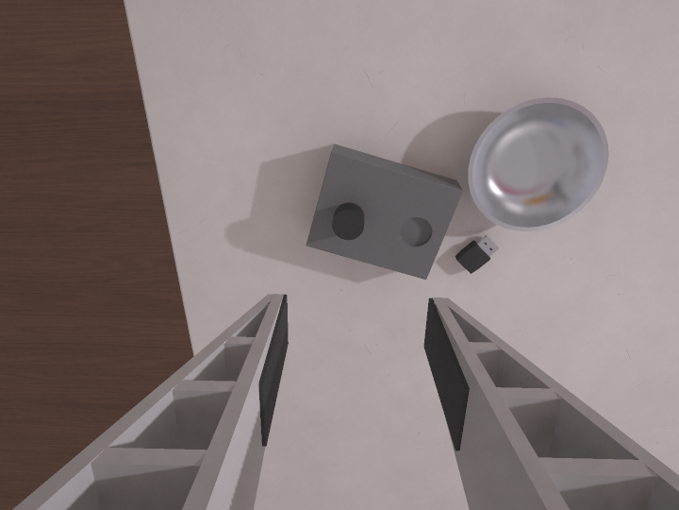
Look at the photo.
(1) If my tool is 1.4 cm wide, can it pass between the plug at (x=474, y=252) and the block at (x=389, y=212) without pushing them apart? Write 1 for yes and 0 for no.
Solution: 1
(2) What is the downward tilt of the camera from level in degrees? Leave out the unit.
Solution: 65
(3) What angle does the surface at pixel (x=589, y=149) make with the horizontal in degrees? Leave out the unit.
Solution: 55
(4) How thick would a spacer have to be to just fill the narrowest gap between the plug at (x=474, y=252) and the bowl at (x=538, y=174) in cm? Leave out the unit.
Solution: 2.0
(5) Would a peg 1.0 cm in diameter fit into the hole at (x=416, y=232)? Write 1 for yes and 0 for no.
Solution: 1
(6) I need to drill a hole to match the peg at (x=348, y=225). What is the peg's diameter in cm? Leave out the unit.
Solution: 2.1
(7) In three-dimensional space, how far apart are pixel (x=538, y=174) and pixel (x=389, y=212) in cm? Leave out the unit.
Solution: 10.4
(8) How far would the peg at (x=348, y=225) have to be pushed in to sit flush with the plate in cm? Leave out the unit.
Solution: 1.5
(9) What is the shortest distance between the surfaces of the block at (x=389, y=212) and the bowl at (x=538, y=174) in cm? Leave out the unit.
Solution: 0.4
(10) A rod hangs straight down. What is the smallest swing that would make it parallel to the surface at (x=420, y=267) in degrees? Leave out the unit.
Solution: 90
